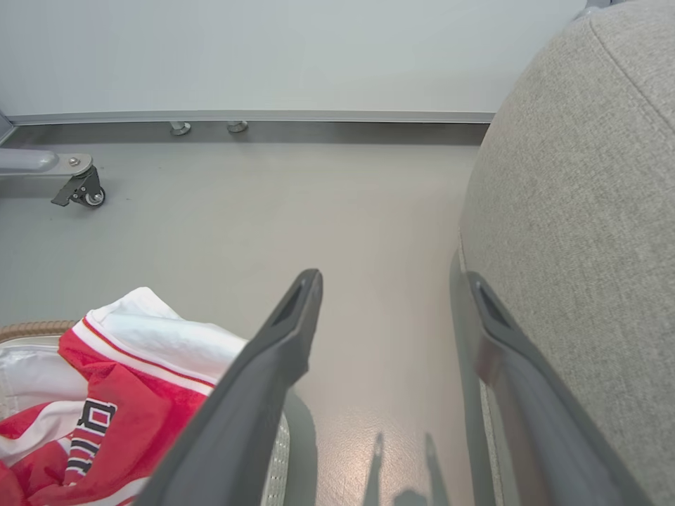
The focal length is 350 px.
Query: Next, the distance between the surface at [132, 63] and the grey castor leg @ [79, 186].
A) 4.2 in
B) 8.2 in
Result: B
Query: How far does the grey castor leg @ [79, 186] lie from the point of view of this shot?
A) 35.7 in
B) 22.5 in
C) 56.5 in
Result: B
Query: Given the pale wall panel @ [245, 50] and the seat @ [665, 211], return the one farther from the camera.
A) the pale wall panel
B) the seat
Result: A
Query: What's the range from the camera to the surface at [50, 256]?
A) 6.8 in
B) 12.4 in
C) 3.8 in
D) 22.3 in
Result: D
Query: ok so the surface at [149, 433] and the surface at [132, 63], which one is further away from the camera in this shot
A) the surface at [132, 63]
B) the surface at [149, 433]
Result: A
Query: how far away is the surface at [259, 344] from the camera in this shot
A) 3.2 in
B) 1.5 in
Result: A
